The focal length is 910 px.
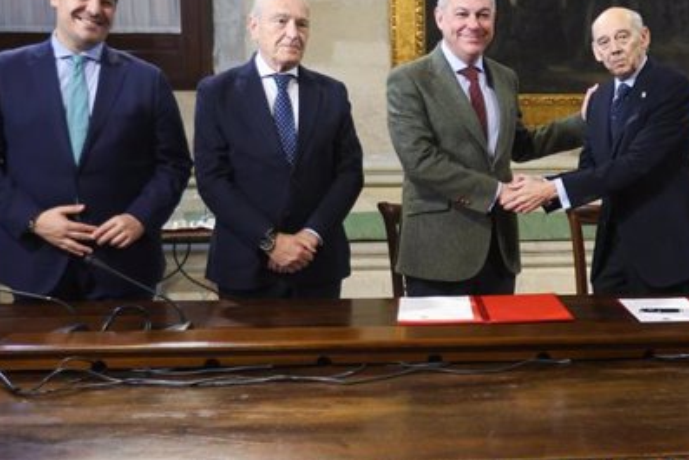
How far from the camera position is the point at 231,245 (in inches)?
104

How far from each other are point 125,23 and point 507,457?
5363 mm

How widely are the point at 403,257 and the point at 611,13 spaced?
0.96m

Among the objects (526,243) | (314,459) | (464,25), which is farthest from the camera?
(526,243)

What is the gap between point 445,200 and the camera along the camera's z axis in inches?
105

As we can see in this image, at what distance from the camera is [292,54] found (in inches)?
104

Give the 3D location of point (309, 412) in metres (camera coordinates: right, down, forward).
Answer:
(-0.06, 0.30, 1.50)

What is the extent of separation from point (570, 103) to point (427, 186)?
10.3ft

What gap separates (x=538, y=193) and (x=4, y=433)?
1.60 m

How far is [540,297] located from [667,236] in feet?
2.12

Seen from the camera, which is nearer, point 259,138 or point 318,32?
point 259,138

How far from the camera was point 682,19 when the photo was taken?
5458 mm

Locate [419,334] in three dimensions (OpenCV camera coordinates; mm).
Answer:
(150, 209, 1819)

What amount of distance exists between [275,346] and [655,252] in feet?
4.44

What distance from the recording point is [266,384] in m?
1.68

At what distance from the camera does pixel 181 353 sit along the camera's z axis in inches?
70.0

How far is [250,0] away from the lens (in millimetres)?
5456

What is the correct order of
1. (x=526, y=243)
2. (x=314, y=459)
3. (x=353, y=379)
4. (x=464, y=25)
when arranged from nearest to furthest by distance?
(x=314, y=459) → (x=353, y=379) → (x=464, y=25) → (x=526, y=243)

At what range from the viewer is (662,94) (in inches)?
104

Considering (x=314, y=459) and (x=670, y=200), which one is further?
(x=670, y=200)

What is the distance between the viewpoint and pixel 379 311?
2.18 m

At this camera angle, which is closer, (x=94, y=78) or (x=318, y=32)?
(x=94, y=78)

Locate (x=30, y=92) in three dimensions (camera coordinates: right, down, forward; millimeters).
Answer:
(-866, -381, 2634)
